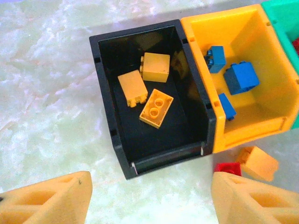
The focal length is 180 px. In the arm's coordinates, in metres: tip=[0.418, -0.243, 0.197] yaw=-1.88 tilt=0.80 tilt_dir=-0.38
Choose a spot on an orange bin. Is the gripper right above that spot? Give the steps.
Orange bin: at (261, 28)
Going straight down, the gripper lands at: (143, 167)
Gap right in the image ~ 0.159 m
Gap up in the image ~ 0.186 m
Image right, in the arm's axes = (cos(yaw), sin(yaw)) = (cos(-1.88), sin(-1.88)) = (-0.304, -0.953)
Image up, in the arm's axes = (-sin(yaw), cos(yaw)) = (0.953, -0.304)
Move = gap right * image right + gap up * image up = 0.159 * (-0.304, -0.953) + 0.186 * (0.953, -0.304) = (0.129, -0.208) m
New position = tip + move = (0.418, -0.243) + (0.129, -0.208) = (0.547, -0.451) m
Distance to move = sqrt(0.129**2 + (-0.208)**2) = 0.245 m
Lined up (within 0.02 m)? 0.245 >= 0.02, so no
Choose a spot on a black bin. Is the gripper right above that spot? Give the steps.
Black bin: at (107, 93)
Going straight down, the gripper lands at: (143, 167)
Gap right in the image ~ -0.044 m
Gap up in the image ~ 0.081 m
Image right, in the arm's axes = (cos(yaw), sin(yaw)) = (cos(-1.88), sin(-1.88)) = (-0.304, -0.953)
Image up, in the arm's axes = (-sin(yaw), cos(yaw)) = (0.953, -0.304)
Move = gap right * image right + gap up * image up = -0.044 * (-0.304, -0.953) + 0.081 * (0.953, -0.304) = (0.091, 0.017) m
New position = tip + move = (0.418, -0.243) + (0.091, 0.017) = (0.509, -0.226) m
Distance to move = sqrt(0.091**2 + 0.017**2) = 0.093 m
Lined up (within 0.02 m)? 0.093 >= 0.02, so no
